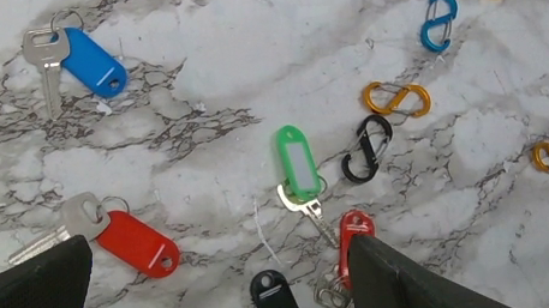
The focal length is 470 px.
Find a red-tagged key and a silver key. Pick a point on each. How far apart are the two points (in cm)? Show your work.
Red-tagged key: at (130, 240), depth ≈ 24.7 cm
Silver key: at (47, 54), depth ≈ 25.8 cm
Difference in the image plane ≈ 11.2 cm
Depth difference = 25.8 - 24.7 = 1.1 cm
Distance = √(difference in the image plane² + depth difference²) = √(11.2² + 1.1²) = 11.3 cm
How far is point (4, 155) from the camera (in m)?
0.245
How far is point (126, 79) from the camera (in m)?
0.267
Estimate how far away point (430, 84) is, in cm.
33.2
